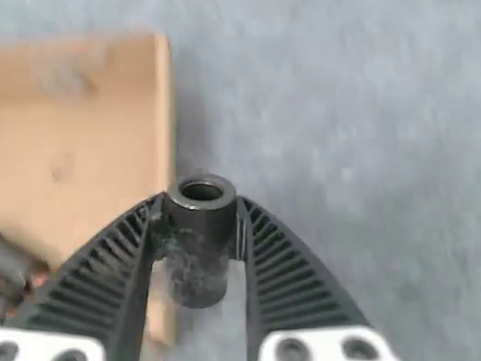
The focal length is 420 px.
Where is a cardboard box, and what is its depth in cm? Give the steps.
Position in the image: (39, 138)
Endpoints: (30, 42), (46, 256)
Size in the image = √((46 - 30)² + (256 - 42)²) = 215 px
Actual size ≈ 14.3 cm
Distance from the camera = focal length · actual size / size in the image = 420 · 14.3 / 215 = 27.9 cm
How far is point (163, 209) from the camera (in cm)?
12.0
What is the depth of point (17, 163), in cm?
28.4
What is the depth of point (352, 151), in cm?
27.0
